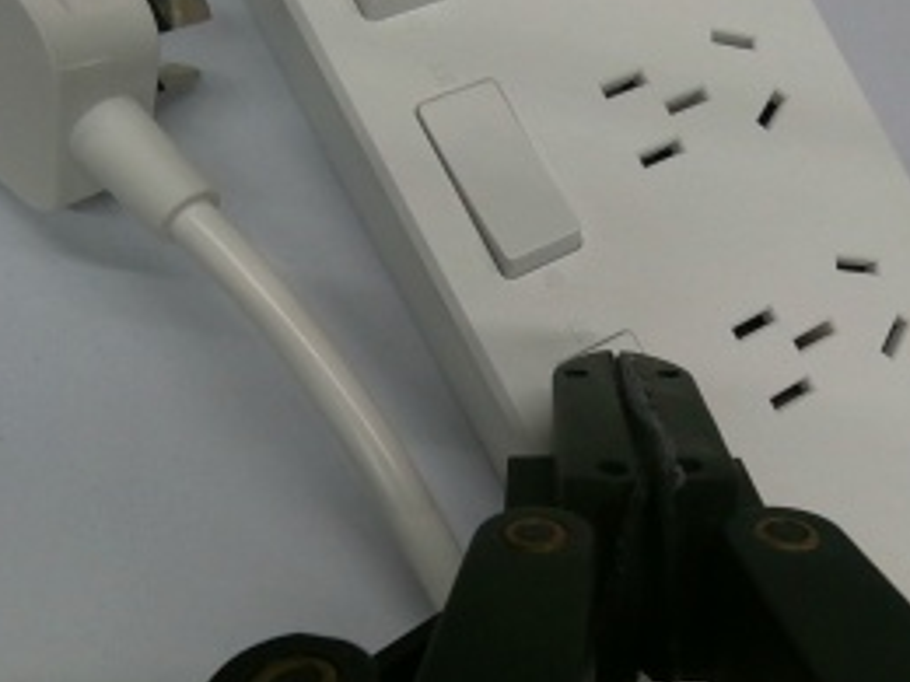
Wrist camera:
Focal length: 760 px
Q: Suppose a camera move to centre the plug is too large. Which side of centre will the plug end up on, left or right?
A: Right.
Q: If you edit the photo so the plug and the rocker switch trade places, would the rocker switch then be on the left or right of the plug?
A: Left.
